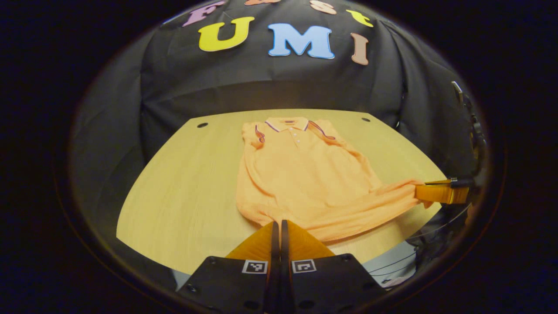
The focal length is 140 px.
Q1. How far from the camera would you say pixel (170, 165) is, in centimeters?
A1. 34.7 cm

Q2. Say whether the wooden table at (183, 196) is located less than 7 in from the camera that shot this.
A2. No

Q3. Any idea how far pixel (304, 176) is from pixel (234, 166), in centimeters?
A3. 17.9 cm

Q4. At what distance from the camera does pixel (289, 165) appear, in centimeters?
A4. 34.6 cm

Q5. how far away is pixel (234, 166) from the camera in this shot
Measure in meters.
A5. 0.350 m

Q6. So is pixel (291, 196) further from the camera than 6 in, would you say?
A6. Yes

